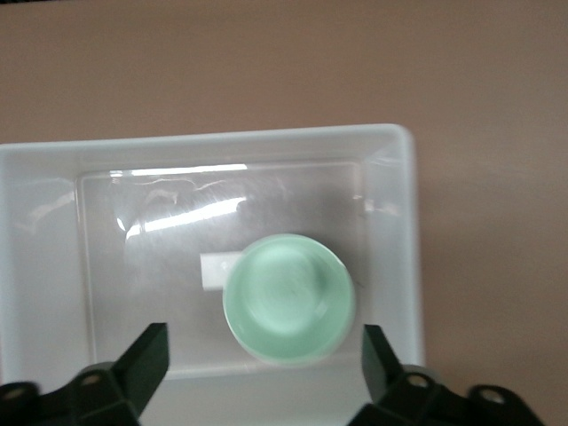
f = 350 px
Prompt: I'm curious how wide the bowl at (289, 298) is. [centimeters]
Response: Roughly 13.5 cm.

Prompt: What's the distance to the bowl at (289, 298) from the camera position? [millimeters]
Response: That's 367 mm.

